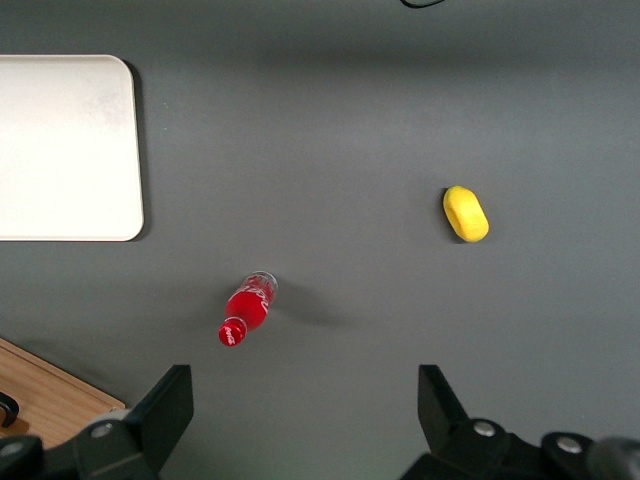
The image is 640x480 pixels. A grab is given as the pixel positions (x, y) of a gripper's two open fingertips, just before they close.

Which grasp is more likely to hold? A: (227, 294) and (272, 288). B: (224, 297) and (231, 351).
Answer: B

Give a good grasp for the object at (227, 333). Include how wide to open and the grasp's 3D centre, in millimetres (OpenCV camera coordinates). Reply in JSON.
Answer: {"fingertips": [[218, 314], [255, 335]], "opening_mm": 50, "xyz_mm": [-102, 99, 450]}

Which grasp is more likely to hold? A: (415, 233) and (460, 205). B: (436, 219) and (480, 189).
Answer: B

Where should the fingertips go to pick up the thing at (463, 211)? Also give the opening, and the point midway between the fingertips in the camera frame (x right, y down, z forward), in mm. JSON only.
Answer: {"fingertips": [[463, 243], [464, 182]], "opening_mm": 90, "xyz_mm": [203, -39, 561]}

